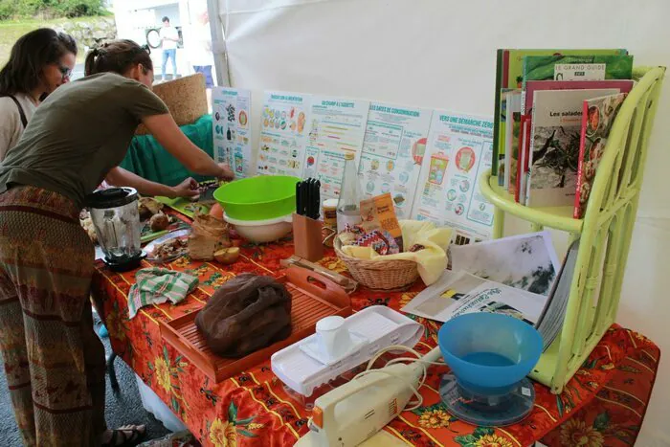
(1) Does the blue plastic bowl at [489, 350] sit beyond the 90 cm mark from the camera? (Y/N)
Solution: Y
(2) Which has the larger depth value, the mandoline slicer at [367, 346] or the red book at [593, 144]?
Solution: The farther one is the mandoline slicer.
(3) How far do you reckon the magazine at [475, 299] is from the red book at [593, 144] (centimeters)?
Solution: 55.4 cm or so.
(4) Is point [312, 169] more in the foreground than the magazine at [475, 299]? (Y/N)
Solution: N
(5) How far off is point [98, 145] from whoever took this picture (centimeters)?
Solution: I'd estimate 188.8 cm.
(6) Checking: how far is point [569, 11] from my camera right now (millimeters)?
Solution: Somewhere near 1504 mm.
